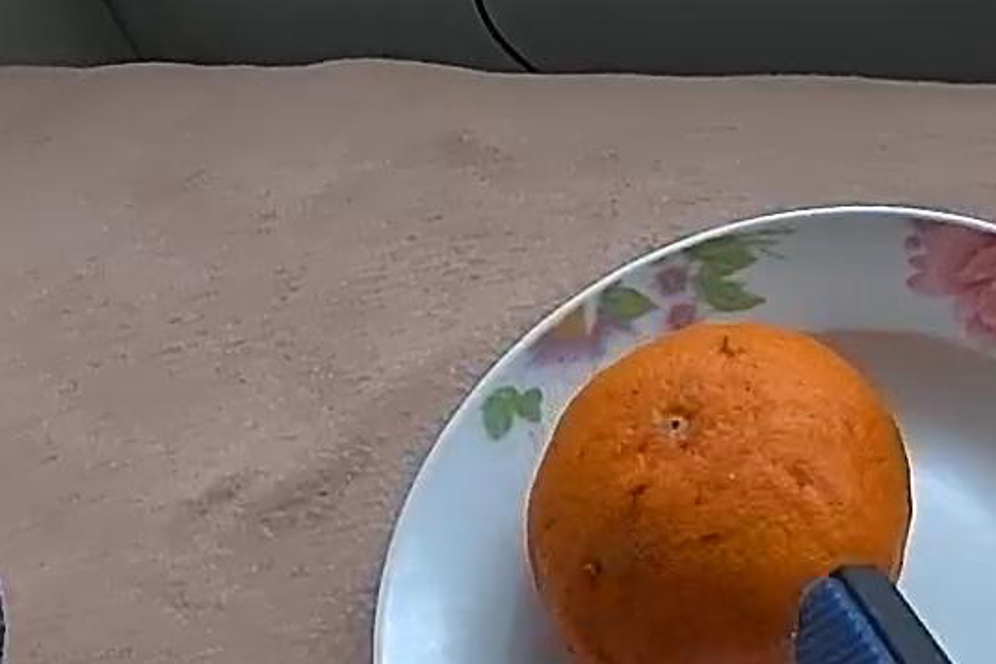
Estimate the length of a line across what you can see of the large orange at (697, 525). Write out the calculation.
Physical size ≈ 7.1 cm
Endpoints: (574, 659), (846, 363)
Apparent size = √((846 - 574)² + (659 - 363)²) = 402 px
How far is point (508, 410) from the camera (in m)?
0.248
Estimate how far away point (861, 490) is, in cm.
17.7
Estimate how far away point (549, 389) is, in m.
0.250
